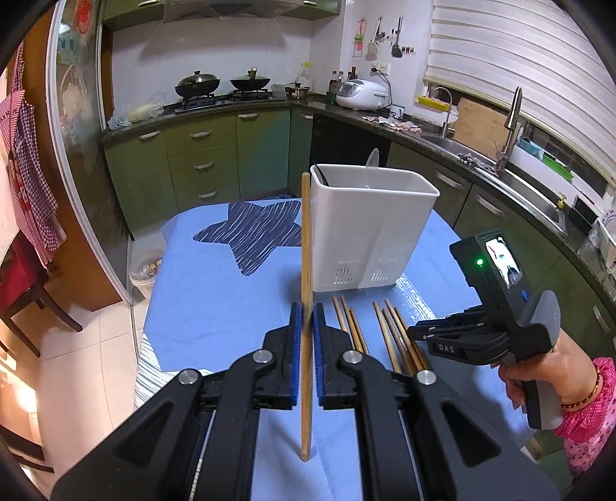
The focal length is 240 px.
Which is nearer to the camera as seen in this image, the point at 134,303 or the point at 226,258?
the point at 226,258

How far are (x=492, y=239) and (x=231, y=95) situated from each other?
1.992 metres

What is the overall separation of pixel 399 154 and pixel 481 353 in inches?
37.35

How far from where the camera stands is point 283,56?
1.582m

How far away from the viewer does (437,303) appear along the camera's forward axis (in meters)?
0.320

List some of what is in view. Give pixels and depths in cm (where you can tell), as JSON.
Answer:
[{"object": "wooden chopstick", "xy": [306, 247]}, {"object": "rice cooker", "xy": [362, 94], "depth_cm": 119.9}, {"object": "spoon", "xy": [372, 157]}, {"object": "white plastic utensil holder", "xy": [366, 231], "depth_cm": 25.8}, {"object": "sink", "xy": [510, 176]}, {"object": "tiled floor", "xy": [89, 366]}]

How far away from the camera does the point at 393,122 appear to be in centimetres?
99.6

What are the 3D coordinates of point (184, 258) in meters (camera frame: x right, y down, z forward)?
(-0.203, 0.009, 0.359)

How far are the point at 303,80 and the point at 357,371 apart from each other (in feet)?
7.663

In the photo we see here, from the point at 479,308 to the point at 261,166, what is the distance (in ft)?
5.567

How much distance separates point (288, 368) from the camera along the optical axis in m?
0.078

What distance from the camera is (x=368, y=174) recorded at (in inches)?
10.73

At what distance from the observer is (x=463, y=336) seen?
0.171m

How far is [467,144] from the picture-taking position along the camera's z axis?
0.971 metres

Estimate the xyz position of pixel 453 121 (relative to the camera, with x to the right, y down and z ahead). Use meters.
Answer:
(0.853, -0.755, 1.018)

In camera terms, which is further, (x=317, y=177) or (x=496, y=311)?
(x=317, y=177)

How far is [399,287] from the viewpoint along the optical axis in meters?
0.342

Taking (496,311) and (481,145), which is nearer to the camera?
(496,311)
